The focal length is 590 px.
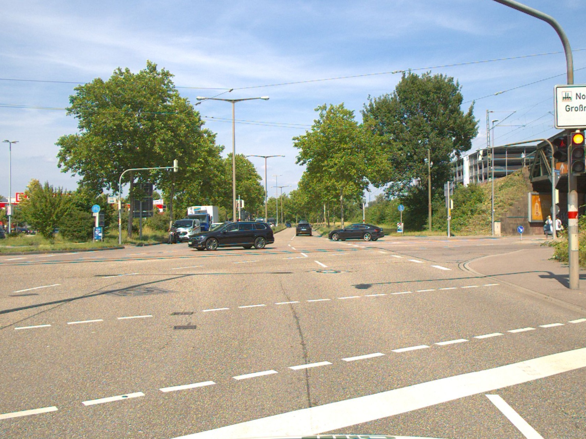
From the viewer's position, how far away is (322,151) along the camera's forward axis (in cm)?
5933

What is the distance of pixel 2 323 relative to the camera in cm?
880

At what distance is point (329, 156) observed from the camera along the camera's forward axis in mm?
60222

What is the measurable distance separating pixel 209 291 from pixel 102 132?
123 ft

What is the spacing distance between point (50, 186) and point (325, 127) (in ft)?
85.5

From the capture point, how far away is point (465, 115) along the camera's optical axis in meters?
67.7

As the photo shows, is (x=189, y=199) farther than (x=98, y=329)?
Yes

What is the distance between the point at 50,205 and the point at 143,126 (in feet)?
40.6

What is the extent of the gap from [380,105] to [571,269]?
174 ft

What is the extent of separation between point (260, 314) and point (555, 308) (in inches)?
196

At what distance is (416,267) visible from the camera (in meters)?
17.9

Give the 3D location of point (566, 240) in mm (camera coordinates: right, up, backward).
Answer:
(8994, -663, -19148)

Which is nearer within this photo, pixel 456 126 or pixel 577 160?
pixel 577 160

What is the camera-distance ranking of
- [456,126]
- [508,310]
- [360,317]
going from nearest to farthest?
[360,317] → [508,310] → [456,126]

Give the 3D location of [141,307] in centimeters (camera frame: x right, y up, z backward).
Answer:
(-256, -142, -1011)

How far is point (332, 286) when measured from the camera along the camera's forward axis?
1312 cm

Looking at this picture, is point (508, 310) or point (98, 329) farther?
point (508, 310)

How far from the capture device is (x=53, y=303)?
10.9 m

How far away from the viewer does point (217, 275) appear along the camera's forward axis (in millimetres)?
15722

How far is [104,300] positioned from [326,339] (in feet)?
17.9

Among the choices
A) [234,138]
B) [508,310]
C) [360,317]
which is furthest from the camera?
[234,138]

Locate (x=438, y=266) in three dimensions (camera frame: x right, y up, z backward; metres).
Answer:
(4.53, -1.41, -18.24)

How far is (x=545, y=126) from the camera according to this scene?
12140 mm
